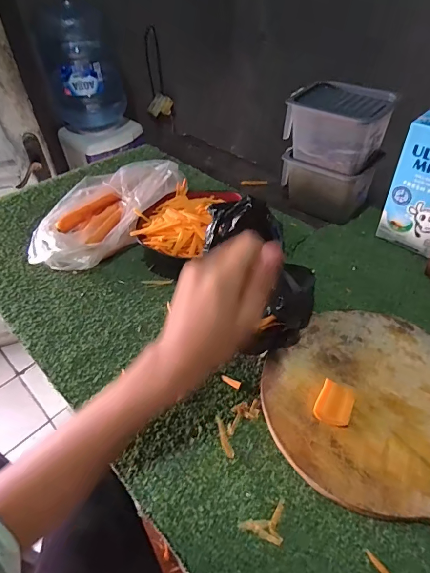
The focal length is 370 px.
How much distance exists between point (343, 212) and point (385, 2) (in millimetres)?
953

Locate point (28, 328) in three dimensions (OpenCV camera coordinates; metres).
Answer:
(-0.262, 0.059, 0.513)

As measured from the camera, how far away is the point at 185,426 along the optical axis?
0.408 m

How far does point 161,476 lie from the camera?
372 millimetres

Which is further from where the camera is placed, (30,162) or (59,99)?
(59,99)

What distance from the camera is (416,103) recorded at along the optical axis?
1.323m

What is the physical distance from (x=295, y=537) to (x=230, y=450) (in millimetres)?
95

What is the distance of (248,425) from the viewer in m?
0.405

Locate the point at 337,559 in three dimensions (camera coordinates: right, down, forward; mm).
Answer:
(106, 237, 321)

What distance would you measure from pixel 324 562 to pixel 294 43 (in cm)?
148.6

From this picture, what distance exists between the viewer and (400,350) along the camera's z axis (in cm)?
44.9

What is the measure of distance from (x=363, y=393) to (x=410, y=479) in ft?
0.297

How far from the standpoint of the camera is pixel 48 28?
50.16 inches

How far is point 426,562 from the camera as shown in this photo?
31.9cm

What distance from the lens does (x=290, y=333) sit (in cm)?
46.0

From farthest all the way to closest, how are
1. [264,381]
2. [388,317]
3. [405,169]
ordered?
1. [405,169]
2. [388,317]
3. [264,381]

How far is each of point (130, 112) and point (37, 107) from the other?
569mm

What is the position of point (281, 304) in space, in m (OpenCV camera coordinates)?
(0.073, 0.019, 0.400)

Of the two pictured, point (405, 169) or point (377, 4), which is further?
point (377, 4)

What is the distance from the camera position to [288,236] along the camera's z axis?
2.094 feet

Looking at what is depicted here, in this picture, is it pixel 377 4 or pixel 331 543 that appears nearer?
pixel 331 543

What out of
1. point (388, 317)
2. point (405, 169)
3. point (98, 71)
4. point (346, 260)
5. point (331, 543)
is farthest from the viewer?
point (98, 71)

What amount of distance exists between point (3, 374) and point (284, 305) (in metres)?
1.655
